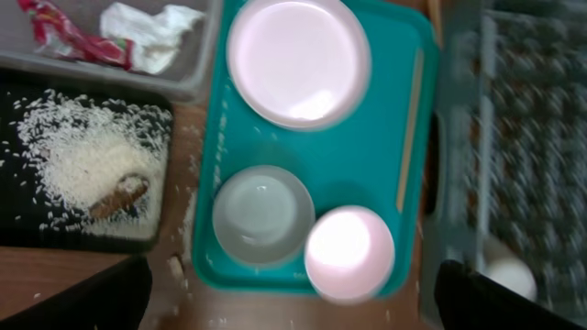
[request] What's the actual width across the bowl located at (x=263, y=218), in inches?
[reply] 5.0 inches
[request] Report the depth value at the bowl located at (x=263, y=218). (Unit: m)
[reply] 0.399 meters
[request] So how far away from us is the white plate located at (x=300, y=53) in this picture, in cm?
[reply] 39.5 centimeters
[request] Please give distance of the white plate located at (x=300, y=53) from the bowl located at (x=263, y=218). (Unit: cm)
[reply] 22.5 centimeters
